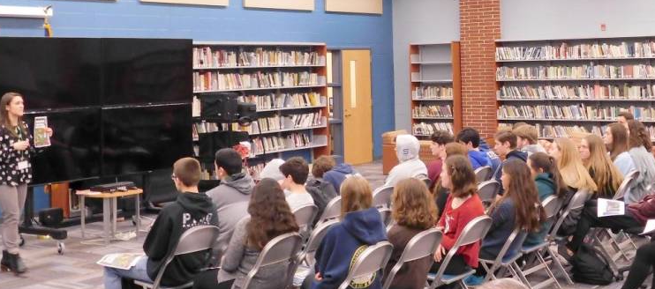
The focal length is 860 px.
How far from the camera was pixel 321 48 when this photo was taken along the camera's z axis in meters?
14.2

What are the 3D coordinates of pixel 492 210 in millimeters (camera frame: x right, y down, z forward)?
(1124, 449, 5895)

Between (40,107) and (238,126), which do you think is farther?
(238,126)

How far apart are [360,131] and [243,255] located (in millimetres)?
10784

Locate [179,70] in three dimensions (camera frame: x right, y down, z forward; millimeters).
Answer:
(-1879, -937, 10968)

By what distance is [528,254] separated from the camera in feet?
22.1

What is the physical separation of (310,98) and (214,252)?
8728 millimetres

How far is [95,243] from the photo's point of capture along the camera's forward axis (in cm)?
917

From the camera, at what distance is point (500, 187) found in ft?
24.2

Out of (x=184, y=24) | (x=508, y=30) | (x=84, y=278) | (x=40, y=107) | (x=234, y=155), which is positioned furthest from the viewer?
(x=508, y=30)

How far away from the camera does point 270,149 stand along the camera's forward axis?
1354cm

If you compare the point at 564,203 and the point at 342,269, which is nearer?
the point at 342,269

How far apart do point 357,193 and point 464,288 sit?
4.44ft

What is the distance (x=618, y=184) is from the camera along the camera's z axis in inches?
278

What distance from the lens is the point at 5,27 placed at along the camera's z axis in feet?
33.0

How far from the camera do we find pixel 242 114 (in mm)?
11624

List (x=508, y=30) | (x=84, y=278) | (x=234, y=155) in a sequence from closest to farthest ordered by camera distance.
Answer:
(x=234, y=155) → (x=84, y=278) → (x=508, y=30)

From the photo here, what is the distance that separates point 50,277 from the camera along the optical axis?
25.1ft

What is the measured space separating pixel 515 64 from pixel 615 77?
1.82m

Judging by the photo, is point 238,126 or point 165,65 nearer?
point 165,65

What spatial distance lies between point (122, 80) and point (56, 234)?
2159mm

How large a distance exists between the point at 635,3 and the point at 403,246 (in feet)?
33.1

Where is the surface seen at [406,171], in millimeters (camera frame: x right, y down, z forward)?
(674, 230, 7364)
